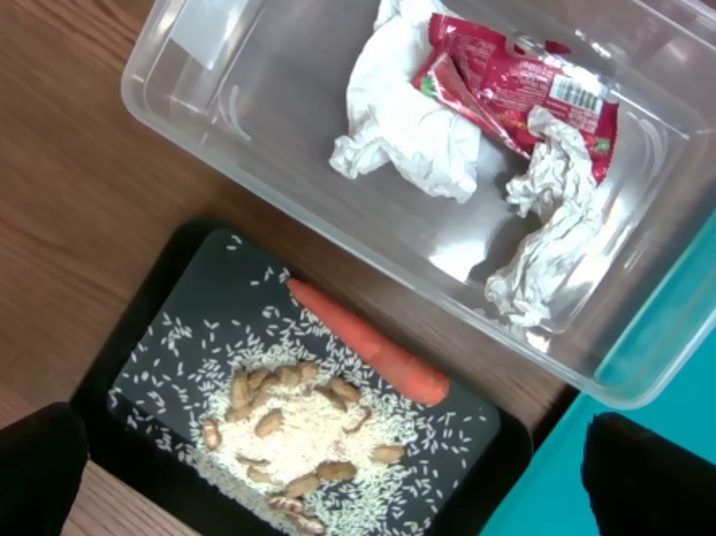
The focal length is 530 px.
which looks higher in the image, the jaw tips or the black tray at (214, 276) The black tray at (214, 276).
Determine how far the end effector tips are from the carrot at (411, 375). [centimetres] 25.9cm.
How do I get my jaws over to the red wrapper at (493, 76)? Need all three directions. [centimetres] 9.3cm to the right; 2.7cm up; 25.1cm forward.
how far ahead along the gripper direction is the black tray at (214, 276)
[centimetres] 25.5cm.
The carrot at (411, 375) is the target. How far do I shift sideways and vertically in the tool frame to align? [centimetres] 4.9cm to the right; 15.4cm down.
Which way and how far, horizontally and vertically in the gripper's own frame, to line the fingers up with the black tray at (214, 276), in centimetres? 8.7cm to the left; 11.1cm down.
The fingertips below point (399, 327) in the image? Yes.
